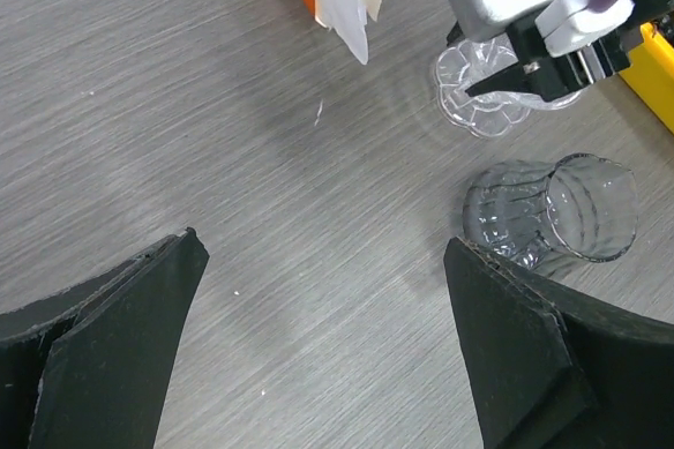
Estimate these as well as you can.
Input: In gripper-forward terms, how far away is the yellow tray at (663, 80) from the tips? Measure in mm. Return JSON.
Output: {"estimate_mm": 268}
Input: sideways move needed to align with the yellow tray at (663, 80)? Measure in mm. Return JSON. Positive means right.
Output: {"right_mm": 318}
